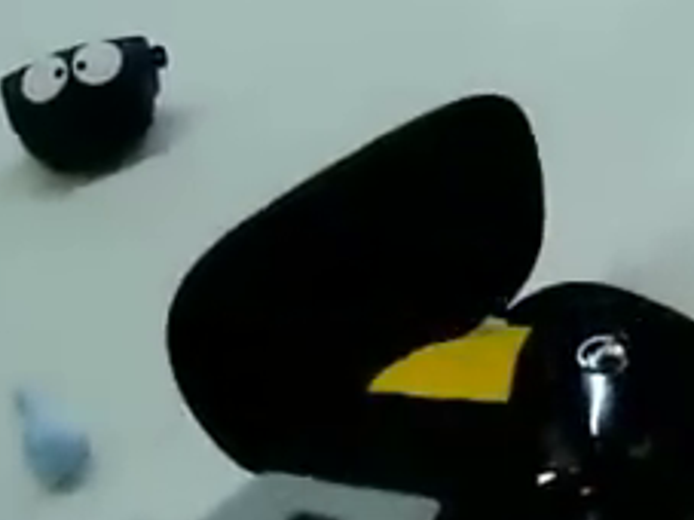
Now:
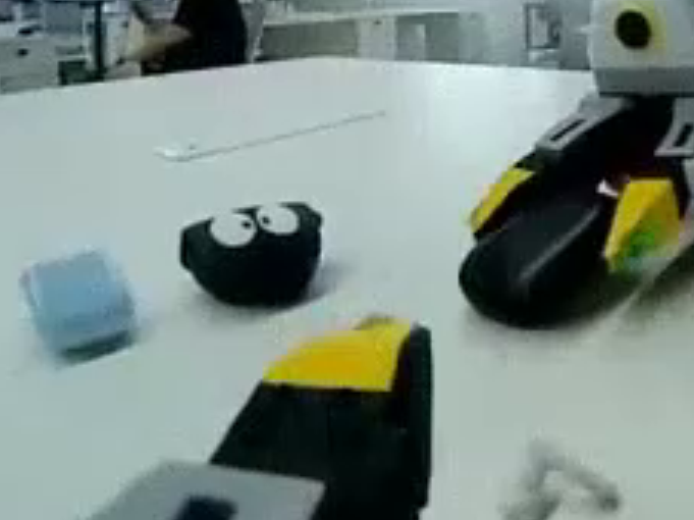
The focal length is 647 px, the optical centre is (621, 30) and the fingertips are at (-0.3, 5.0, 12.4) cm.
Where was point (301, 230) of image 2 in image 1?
[125, 74]
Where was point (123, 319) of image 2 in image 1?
out of view
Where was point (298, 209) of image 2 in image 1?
[128, 46]
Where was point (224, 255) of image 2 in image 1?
[31, 112]
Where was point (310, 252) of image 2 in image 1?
[144, 100]
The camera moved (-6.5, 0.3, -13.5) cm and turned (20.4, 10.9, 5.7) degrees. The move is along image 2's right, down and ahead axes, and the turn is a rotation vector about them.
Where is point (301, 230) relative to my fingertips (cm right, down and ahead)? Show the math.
In image 1: (125, 74)
Lens distortion: too large to triangulate
Depth ≈ 26.7 cm
Right of the camera ≈ -15.0 cm
Down from the camera ≈ 9.4 cm
Offset = (right, down, depth) - fingertips = (-15.0, 9.4, 26.7) - (-0.3, 5.0, 12.4) = (-14.7, 4.4, 14.3) cm
Between the fingers? no
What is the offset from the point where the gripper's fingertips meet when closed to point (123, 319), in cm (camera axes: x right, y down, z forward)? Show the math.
In image 1: out of view, so can't triangulate
Depth ≈ 18.7 cm
Right of the camera ≈ -20.5 cm
Down from the camera ≈ 11.9 cm
Offset = (right, down, depth) - fingertips = (-20.5, 11.9, 18.7) - (-0.3, 5.0, 12.4) = (-20.2, 6.9, 6.3) cm
Between the fingers? no
